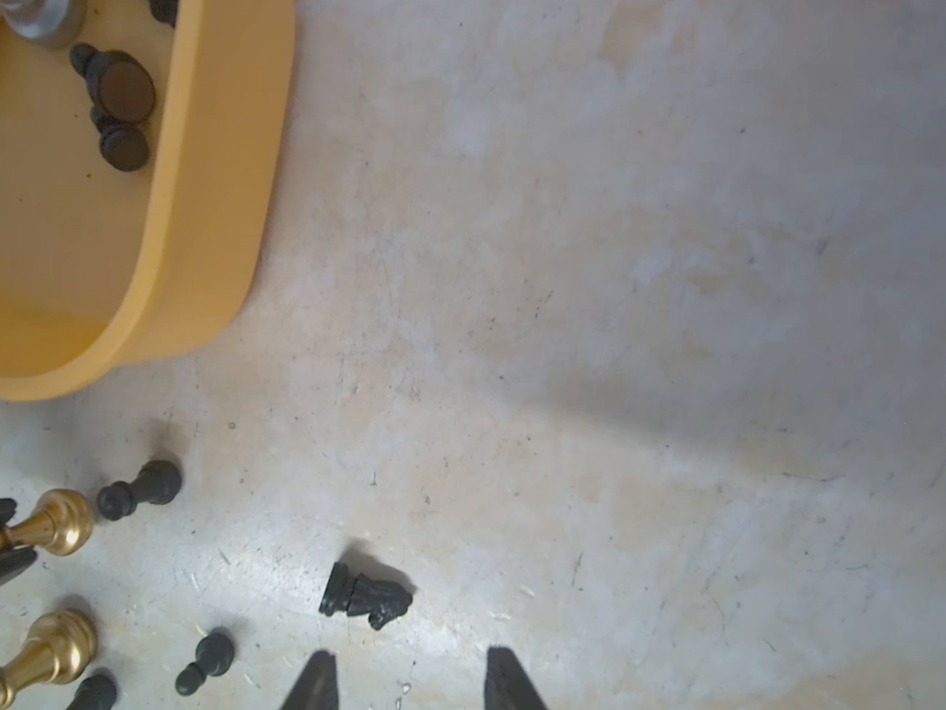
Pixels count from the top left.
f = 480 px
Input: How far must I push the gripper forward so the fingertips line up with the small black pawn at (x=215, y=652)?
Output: 61 mm
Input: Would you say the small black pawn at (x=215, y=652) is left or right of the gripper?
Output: left
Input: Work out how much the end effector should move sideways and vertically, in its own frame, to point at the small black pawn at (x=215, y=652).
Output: 79 mm to the left, 86 mm down
